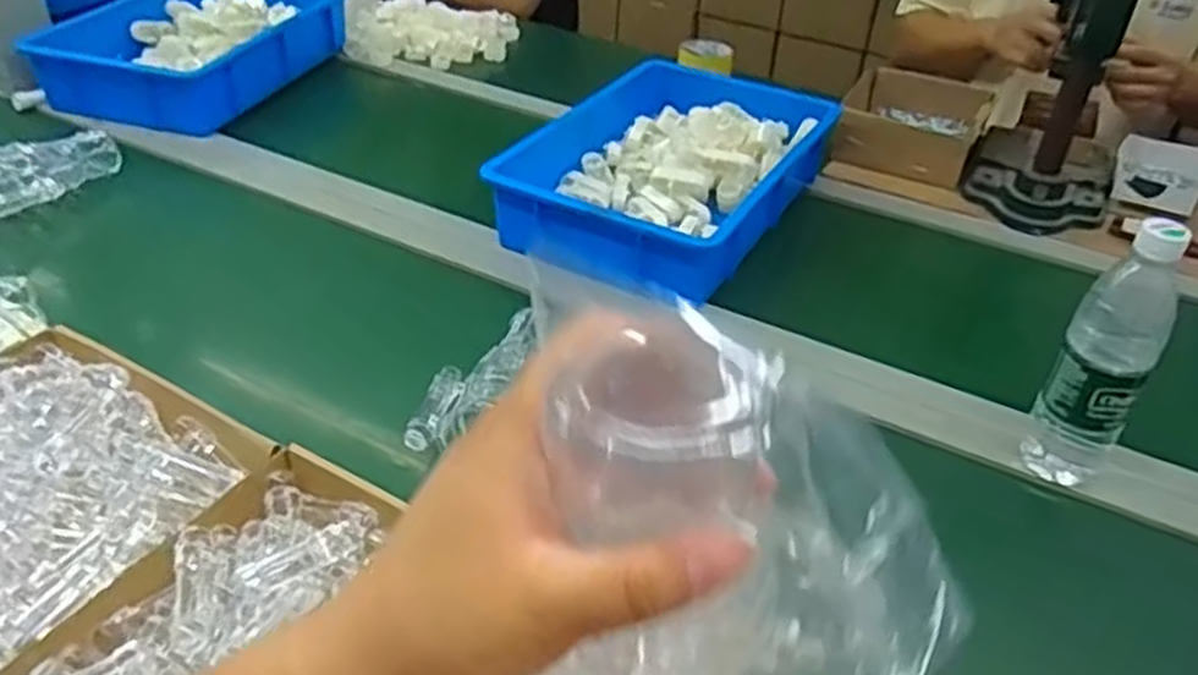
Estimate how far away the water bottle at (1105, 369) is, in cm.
70.2
